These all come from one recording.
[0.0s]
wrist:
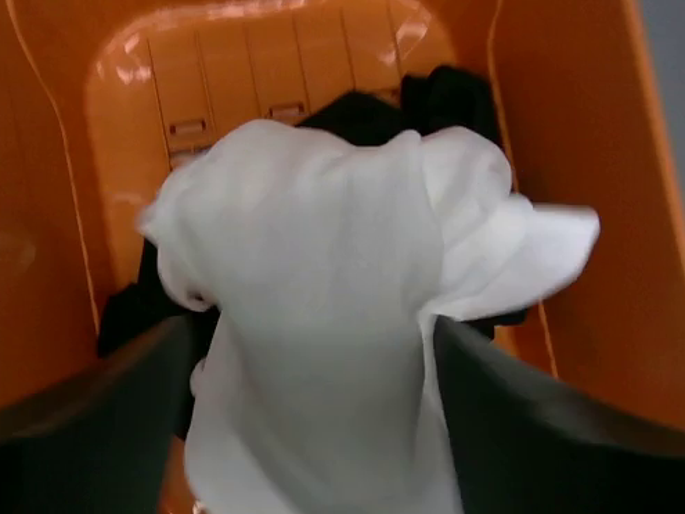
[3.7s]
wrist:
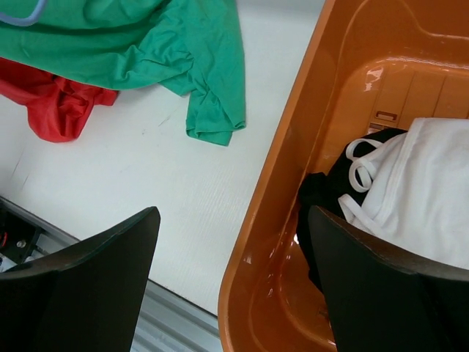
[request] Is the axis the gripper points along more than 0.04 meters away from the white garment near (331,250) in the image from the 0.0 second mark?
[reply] No.
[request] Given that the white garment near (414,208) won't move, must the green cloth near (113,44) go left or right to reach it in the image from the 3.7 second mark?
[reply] Right.
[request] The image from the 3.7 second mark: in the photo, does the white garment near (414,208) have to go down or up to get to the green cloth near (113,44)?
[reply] Up.
